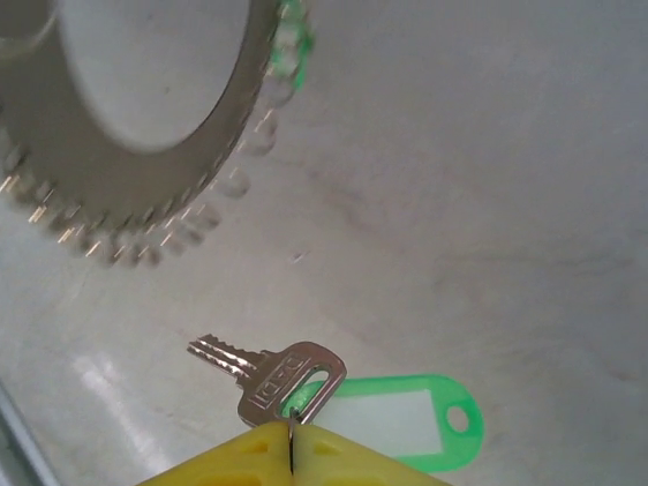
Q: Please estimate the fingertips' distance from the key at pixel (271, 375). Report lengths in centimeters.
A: 1.9
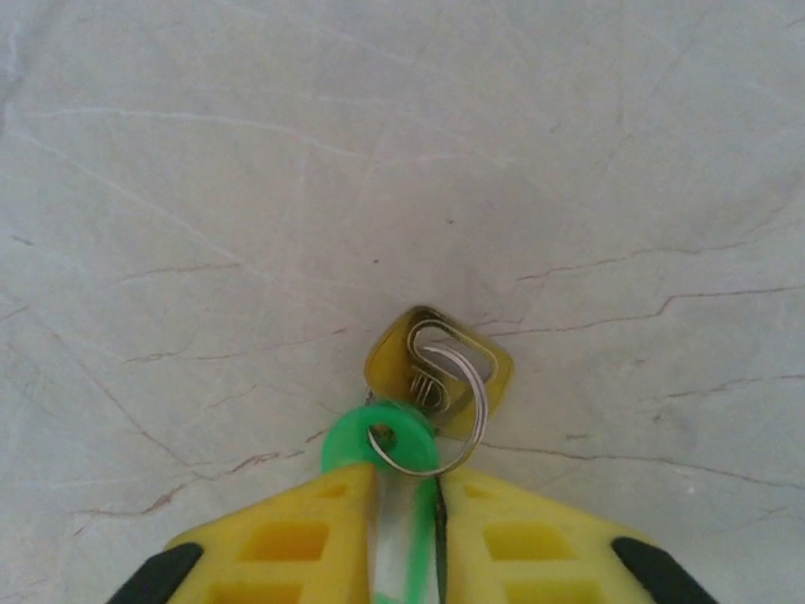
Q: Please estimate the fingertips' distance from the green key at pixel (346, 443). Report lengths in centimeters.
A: 1.4
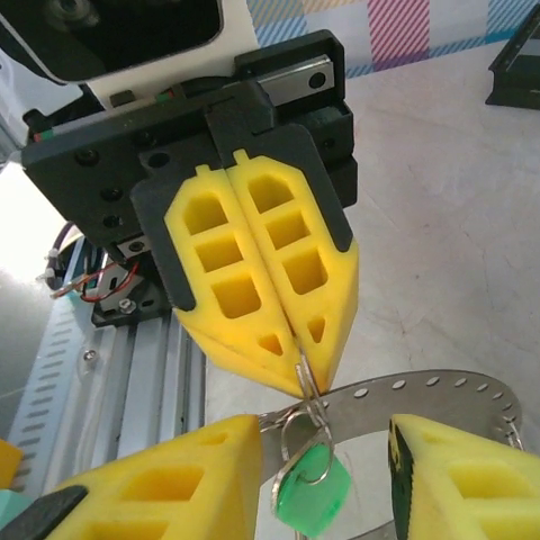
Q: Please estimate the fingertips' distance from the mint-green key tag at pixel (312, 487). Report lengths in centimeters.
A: 3.0
